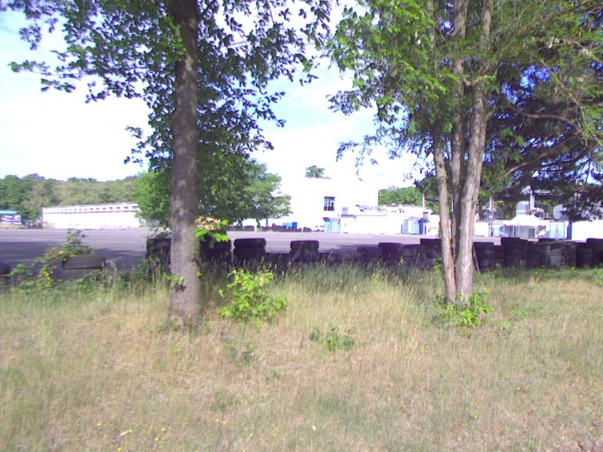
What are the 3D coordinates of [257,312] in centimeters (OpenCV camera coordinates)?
(-48, 94, 632)

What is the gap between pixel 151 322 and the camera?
20.1 ft

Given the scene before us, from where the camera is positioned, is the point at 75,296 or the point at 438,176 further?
the point at 75,296

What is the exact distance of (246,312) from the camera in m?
6.12

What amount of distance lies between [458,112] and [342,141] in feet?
5.47

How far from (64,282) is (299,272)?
368 centimetres

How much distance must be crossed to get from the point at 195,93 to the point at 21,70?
162 cm

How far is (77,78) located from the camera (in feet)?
19.3

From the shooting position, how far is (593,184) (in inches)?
752

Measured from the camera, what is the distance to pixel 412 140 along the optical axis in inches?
332

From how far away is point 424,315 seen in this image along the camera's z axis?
6988 mm

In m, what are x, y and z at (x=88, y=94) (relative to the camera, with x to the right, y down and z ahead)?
(-2.20, -1.32, 6.03)

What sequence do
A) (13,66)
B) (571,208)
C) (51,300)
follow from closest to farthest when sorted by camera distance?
(13,66), (51,300), (571,208)

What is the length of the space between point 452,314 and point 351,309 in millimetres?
1764

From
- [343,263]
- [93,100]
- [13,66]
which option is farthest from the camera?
[343,263]

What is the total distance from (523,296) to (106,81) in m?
6.70

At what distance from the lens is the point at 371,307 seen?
25.1 ft

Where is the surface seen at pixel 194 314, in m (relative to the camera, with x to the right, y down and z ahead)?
(-1.22, 0.99, 6.56)

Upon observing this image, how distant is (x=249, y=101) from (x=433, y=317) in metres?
3.58

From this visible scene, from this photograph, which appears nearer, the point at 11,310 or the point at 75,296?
the point at 11,310

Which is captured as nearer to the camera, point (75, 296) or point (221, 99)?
point (221, 99)

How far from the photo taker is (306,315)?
6.72m

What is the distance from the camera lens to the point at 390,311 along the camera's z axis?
7.29 metres
